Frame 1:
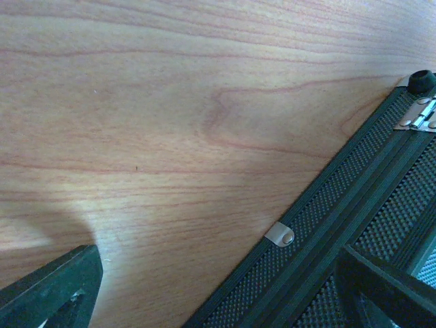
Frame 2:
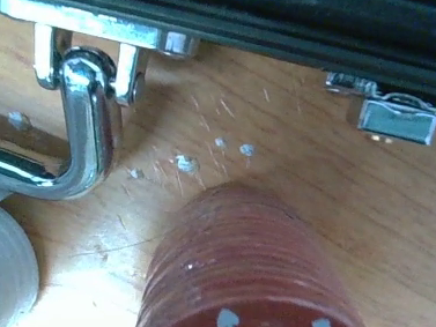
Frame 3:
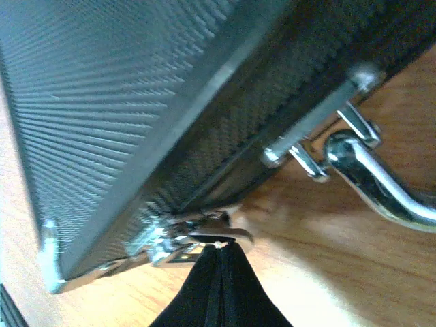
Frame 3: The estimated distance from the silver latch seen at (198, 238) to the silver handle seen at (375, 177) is 0.053 metres.
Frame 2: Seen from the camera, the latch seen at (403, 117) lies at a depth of 0.075 metres.
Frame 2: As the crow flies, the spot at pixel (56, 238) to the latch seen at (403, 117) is 0.088 metres.
